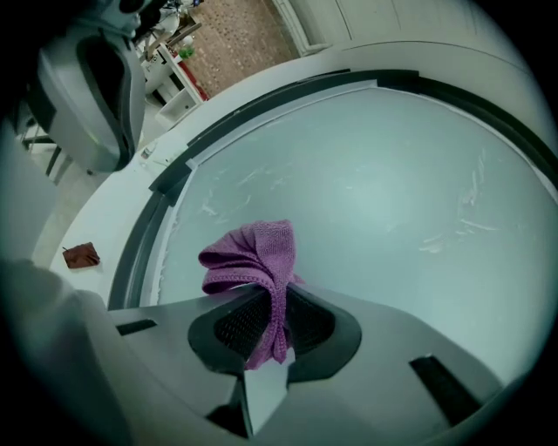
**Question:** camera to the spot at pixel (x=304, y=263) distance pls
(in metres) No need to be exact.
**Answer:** Around 0.16 metres.

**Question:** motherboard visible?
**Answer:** No.

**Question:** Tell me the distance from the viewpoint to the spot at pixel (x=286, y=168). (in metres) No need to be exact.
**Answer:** Around 0.29 metres.

